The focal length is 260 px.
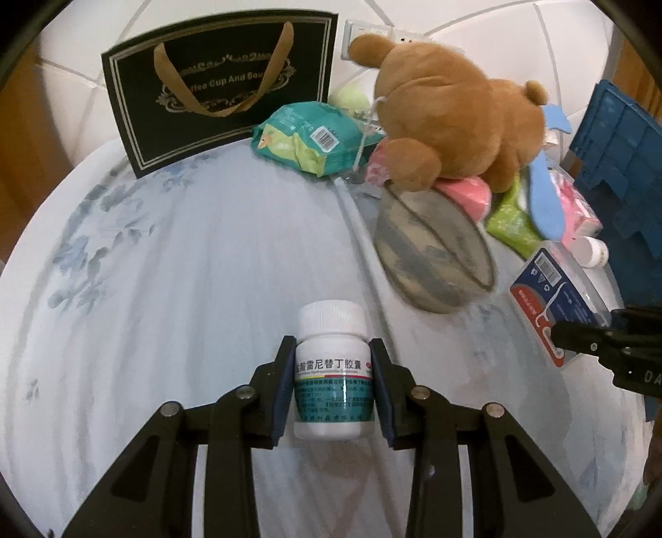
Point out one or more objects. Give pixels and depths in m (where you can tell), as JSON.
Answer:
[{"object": "blue crate", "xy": [621, 166]}, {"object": "pill bottle", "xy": [332, 373], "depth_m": 0.096}]

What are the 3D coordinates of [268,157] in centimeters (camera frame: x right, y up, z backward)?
(-7.2, 14.2, -26.6)

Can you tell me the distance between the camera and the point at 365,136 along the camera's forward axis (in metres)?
0.215

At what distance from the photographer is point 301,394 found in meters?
0.097

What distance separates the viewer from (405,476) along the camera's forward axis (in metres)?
0.115

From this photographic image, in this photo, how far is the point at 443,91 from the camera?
0.123 meters

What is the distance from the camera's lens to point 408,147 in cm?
14.9

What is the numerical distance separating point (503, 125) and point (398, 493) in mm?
282

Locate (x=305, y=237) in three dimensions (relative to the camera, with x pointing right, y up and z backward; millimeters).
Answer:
(-20, 35, -204)

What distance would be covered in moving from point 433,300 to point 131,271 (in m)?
0.246

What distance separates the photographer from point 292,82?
252 mm

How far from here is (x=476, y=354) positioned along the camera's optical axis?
0.533ft

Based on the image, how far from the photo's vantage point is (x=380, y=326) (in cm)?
16.8

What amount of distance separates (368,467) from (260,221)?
20.2 cm

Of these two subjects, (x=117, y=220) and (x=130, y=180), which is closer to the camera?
(x=117, y=220)

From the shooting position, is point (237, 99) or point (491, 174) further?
point (237, 99)

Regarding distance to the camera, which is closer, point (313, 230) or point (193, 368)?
point (193, 368)

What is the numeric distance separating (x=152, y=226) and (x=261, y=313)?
0.149 m
